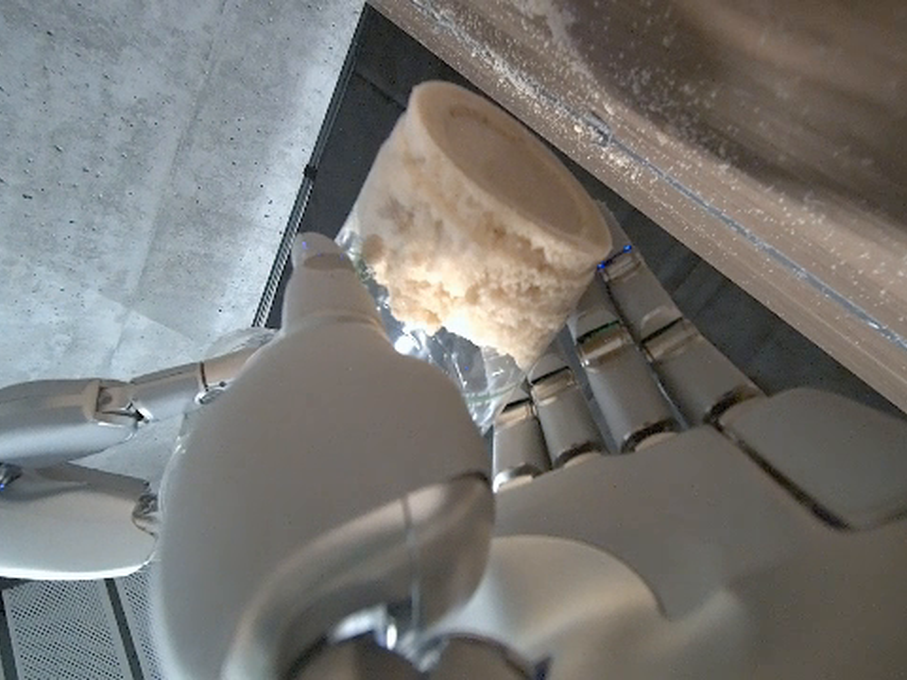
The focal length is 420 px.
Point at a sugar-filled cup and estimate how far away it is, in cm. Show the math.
Location: (477, 223)
Edges: (371, 172), (564, 325)
Size in pixels = √((564 - 371)² + (325 - 172)²) = 246 px
Physical size ≈ 5.9 cm
Depth = focal length · physical size / size in pixels = 420 · 5.9 / 246 = 10.1 cm
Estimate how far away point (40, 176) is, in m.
0.58
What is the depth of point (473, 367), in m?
0.11
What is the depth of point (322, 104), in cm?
74.9
